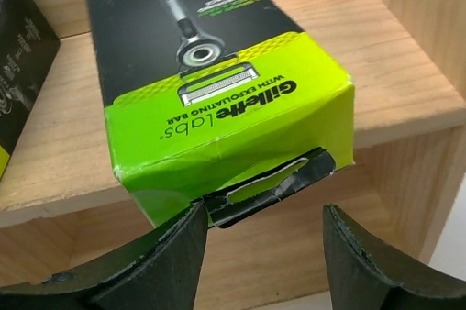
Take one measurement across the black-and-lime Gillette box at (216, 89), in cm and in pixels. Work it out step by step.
Real size ≈ 9.6 cm
Edge pixels: (105, 123), (328, 55)
Size in the image = √((328 - 105)² + (123 - 55)²) = 233 px
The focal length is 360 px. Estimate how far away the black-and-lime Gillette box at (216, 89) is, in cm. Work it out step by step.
Distance = focal length · real size / size in the image = 360 · 9.6 / 233 = 14.8 cm
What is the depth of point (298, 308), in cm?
56.2
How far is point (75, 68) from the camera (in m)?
0.278
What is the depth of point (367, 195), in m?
0.425
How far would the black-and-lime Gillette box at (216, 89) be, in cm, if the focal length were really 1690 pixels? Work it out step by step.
Distance = focal length · real size / size in the image = 1690 · 9.6 / 233 = 69.6 cm
